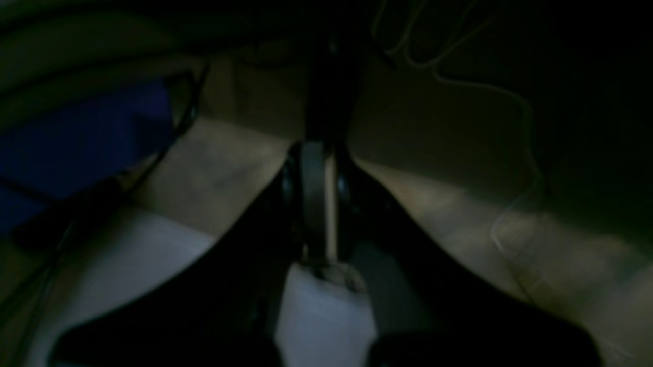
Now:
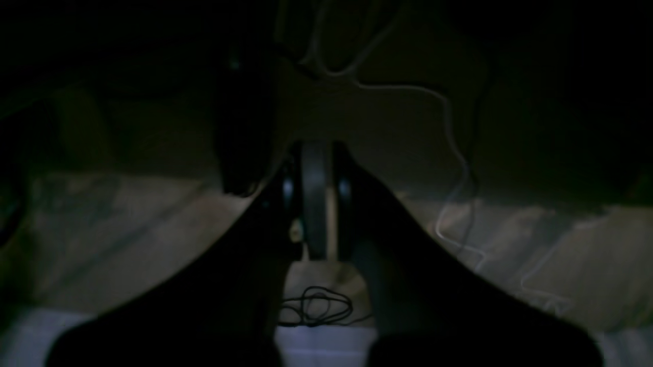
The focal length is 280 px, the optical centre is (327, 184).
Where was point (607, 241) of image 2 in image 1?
out of view
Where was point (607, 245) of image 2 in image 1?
out of view
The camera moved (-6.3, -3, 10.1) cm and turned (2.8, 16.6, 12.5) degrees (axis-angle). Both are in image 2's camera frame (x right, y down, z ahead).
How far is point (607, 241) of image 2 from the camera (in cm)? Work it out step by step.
Match in image 1: out of view, so can't triangulate
Depth ≈ 82.2 cm
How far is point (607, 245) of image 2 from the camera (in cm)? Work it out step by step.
Match in image 1: out of view, so can't triangulate
Depth ≈ 82.7 cm
